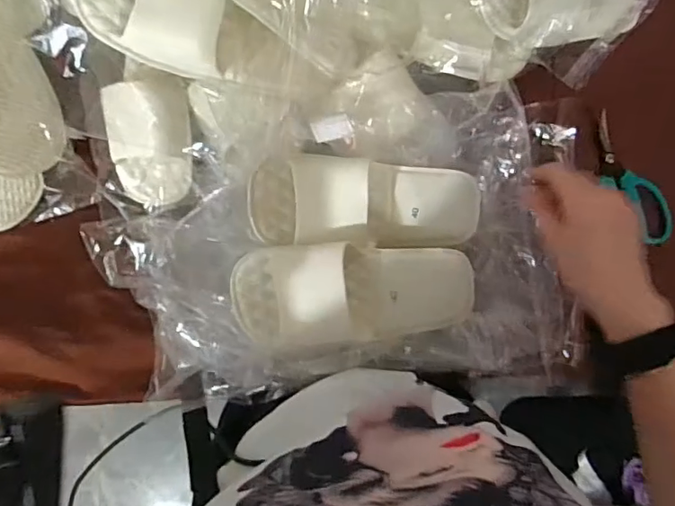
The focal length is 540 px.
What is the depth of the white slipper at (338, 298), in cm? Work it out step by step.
Opposite edges: (232, 305), (475, 286)
Real size parallel to the image plane ≈ 23.4 cm
Size in the image = sqrt((475 - 232)^2 + (305 - 286)^2) = 244 px
Distance = focal length * real size / size in the image = 540 * 23.4 / 244 = 51.8 cm
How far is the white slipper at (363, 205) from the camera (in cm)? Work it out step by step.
Opposite edges: (248, 199), (480, 202)
Real size parallel to the image plane ≈ 23.1 cm
Size in the image = sqrt((480 - 248)^2 + (202 - 199)^2) = 232 px
Distance = focal length * real size / size in the image = 540 * 23.1 / 232 = 53.8 cm
